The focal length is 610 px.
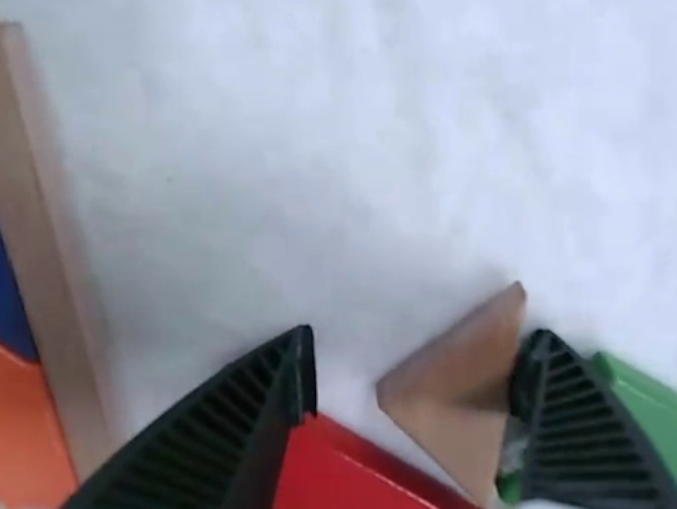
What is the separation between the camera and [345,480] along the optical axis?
0.414ft

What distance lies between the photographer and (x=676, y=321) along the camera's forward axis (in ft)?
0.374

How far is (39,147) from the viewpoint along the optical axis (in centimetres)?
10.2

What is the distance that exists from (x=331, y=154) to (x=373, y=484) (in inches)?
2.72

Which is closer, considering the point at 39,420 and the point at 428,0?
the point at 428,0

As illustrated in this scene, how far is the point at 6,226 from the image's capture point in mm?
105

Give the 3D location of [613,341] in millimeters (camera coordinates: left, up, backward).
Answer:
(-53, -17, -117)

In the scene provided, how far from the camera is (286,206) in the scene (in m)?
0.109

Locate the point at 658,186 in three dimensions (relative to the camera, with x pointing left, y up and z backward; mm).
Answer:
(-55, 12, -104)

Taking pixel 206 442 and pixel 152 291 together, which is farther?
pixel 152 291

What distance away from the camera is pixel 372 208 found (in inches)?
4.26

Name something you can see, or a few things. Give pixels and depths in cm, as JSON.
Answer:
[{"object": "brown triangle", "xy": [456, 387], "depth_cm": 11.3}]

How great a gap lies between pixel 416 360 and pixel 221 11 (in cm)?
7.1

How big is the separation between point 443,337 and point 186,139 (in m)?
0.059

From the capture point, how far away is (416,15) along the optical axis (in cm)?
9.5

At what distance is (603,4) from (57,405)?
0.120 metres

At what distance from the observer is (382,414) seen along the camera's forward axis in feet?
0.418
